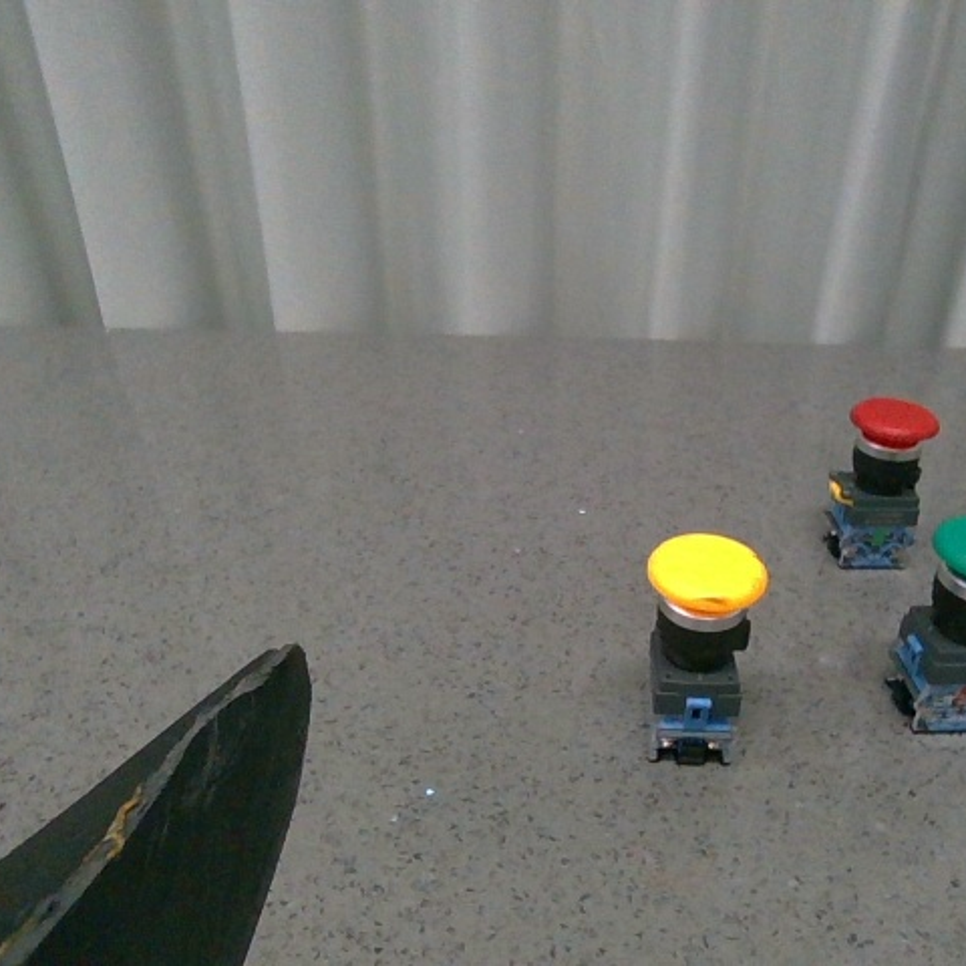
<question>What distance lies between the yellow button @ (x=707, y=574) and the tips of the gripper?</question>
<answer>16.0cm.</answer>
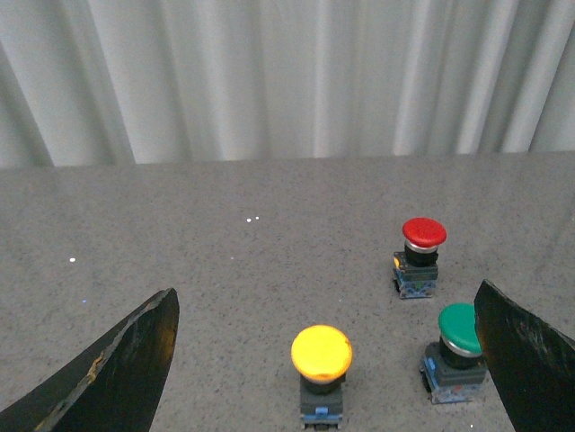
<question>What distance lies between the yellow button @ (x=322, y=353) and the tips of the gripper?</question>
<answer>13.8cm.</answer>
